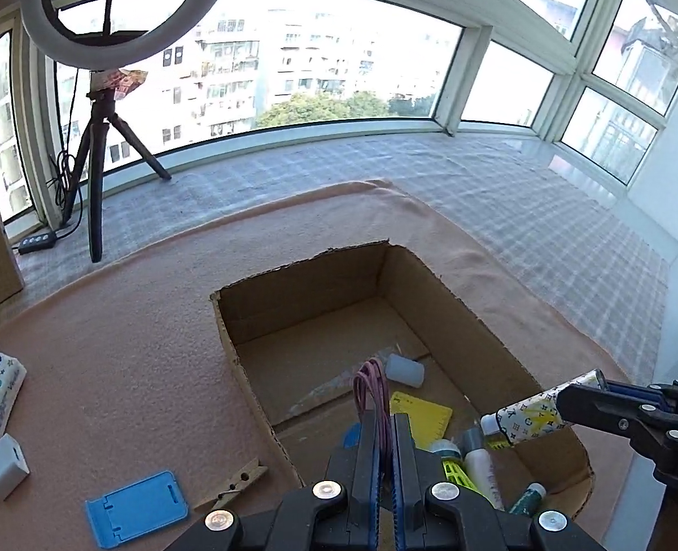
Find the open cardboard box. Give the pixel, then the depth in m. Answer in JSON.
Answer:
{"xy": [327, 278], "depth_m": 0.292}

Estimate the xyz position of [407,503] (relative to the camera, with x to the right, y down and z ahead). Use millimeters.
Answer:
(15, 52, 66)

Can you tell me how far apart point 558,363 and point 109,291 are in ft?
1.574

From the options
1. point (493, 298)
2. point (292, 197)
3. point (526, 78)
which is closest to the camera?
point (493, 298)

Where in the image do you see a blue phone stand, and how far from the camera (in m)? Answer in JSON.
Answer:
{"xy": [138, 509], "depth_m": 0.163}

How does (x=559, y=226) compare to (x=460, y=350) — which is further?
(x=559, y=226)

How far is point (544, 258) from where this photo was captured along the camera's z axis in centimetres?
47.0

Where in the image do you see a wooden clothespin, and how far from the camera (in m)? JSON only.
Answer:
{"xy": [236, 486], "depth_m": 0.185}

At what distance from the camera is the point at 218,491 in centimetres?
18.8

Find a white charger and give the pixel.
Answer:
[3, 467]

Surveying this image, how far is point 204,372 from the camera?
10.07 inches

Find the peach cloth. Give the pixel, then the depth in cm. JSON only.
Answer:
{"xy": [129, 368], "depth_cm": 24.7}

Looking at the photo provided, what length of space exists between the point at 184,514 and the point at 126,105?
53.6cm

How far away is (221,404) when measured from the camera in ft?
0.781

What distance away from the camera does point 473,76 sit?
0.751 m

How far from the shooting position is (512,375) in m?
0.226

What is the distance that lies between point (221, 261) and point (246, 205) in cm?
11.5

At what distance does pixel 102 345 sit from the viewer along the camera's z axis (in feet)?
0.847

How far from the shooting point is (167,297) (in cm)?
30.9

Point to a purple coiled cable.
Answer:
(372, 390)

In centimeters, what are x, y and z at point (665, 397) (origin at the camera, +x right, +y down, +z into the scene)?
(15.4, 5.2, 10.2)

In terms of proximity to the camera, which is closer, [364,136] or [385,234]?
[385,234]

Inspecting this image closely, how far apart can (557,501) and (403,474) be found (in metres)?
0.202
